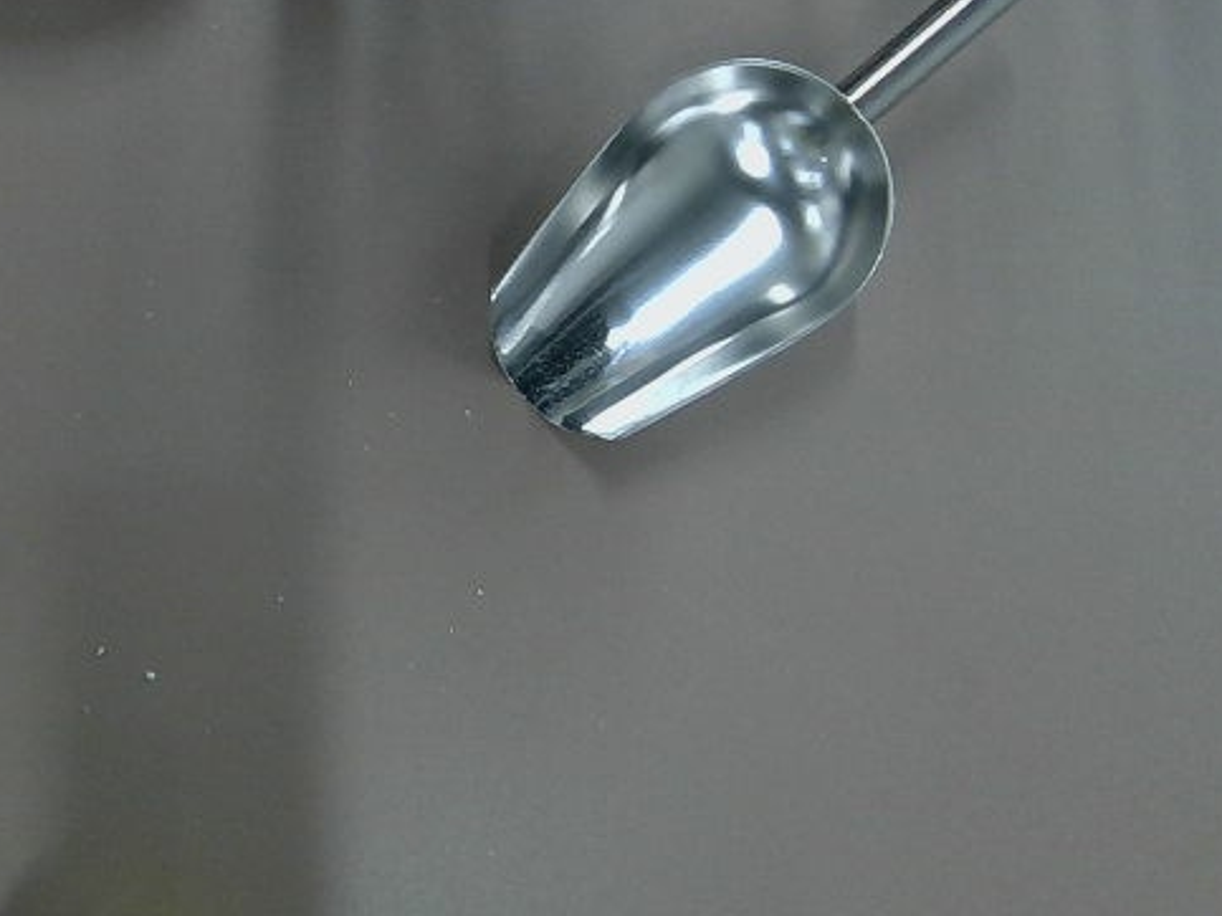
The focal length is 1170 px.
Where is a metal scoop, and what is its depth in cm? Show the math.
Position in the image: (724, 226)
Edges: (731, 62), (863, 281)
Size in the image = √((863 - 731)² + (281 - 62)²) = 256 px
Actual size ≈ 8.8 cm
Distance = focal length · actual size / size in the image = 1170 · 8.8 / 256 = 40.2 cm
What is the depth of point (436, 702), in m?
0.407
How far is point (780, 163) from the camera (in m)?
0.413
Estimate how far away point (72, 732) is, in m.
0.404
